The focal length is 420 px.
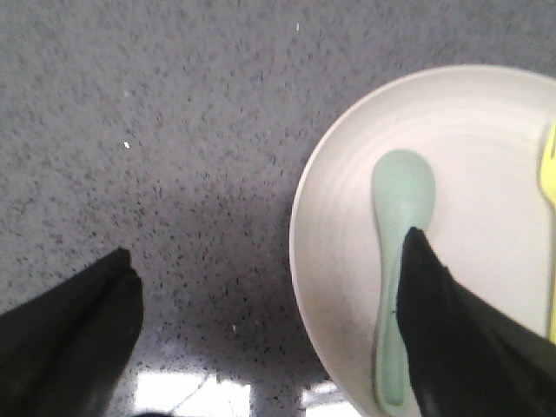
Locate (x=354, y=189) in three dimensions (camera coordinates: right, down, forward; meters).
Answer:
(0.047, 0.000, 0.264)

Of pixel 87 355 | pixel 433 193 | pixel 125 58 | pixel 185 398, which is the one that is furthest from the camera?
pixel 125 58

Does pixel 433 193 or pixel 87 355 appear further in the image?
pixel 433 193

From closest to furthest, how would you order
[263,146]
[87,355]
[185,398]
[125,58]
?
[87,355] → [185,398] → [263,146] → [125,58]

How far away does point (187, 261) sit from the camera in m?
0.252

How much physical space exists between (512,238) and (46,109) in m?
0.304

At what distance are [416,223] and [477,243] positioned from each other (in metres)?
0.041

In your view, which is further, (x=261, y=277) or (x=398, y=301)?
(x=261, y=277)

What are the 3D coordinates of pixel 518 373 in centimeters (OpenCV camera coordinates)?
(3.7, 2.9, 6.7)

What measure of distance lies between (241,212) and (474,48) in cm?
20.1

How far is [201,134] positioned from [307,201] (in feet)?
0.287

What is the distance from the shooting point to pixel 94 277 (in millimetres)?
87

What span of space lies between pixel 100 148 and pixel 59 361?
223mm

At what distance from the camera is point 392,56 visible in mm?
300

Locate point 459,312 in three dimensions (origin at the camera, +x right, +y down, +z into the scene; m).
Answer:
(0.035, 0.024, 0.083)

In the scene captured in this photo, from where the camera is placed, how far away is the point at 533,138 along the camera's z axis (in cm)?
27.0

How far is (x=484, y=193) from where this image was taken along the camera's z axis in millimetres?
263

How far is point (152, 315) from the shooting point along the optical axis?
24.2 cm

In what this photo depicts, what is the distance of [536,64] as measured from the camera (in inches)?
11.71

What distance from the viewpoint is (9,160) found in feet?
0.893

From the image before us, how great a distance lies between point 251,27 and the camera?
30.6 centimetres

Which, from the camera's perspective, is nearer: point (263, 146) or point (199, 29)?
point (263, 146)

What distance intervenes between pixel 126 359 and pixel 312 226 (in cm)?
15.9
